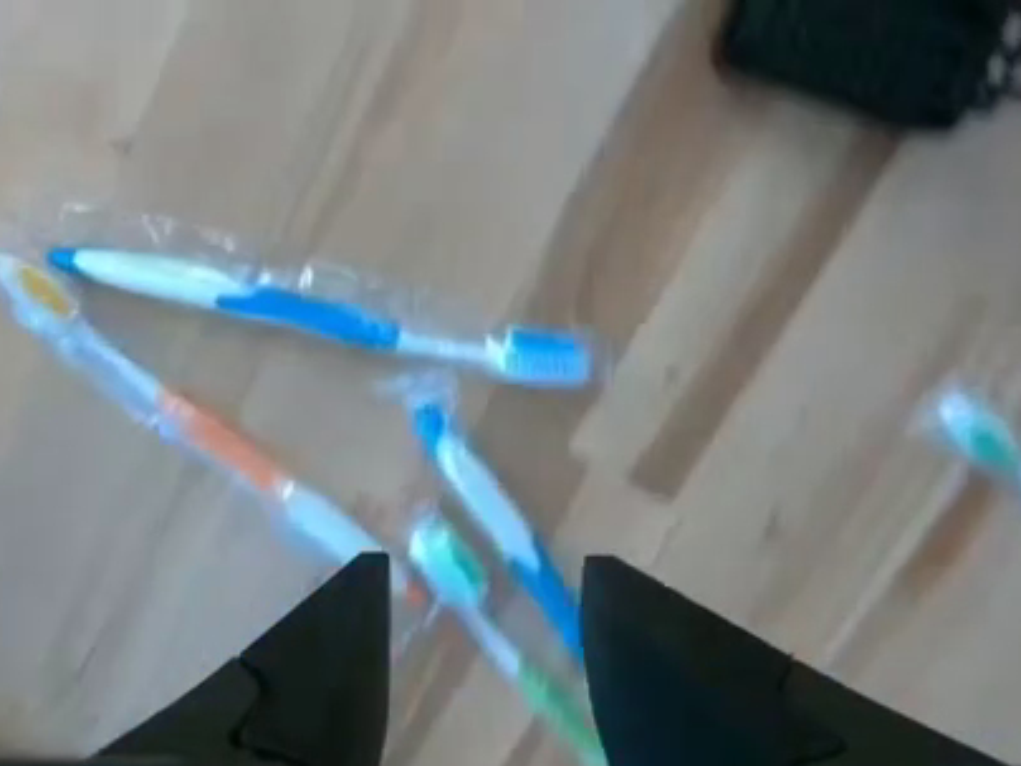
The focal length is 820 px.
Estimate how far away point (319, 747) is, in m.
0.07
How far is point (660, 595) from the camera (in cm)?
9.1
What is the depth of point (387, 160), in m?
0.26
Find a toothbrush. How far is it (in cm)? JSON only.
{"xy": [529, 355], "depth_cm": 27.0}
